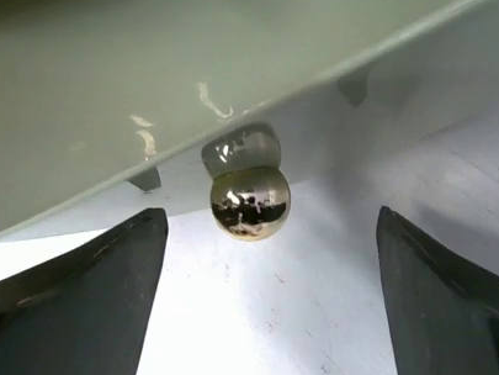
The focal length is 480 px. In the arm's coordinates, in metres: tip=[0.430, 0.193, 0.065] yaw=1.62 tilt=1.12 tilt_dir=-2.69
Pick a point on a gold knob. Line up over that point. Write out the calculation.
Gold knob: pixel (250, 201)
Where the gripper would land: (270, 221)
Error right in the picture ~ 0.008 m (measured parallel to the ground, though from here the point appears left of the landing spot)
Error up in the picture ~ 0.006 m
Picture right, in the arm's axes = (cos(yaw), sin(yaw)) = (cos(1.62), sin(1.62)) = (-0.049, 0.999)
Picture up, in the arm's axes = (-sin(yaw), cos(yaw)) = (-0.999, -0.049)
Move = error right * picture right + error up * picture up = 0.008 * (-0.049, 0.999) + 0.006 * (-0.999, -0.049) = (-0.006, 0.008) m
New position = tip + move = (0.430, 0.193) + (-0.006, 0.008) = (0.424, 0.201) m
Distance to move = sqrt((-0.006)**2 + 0.008**2) = 0.010 m
Lined up before the move (within 0.02 m)? 0.010 < 0.02, so yes
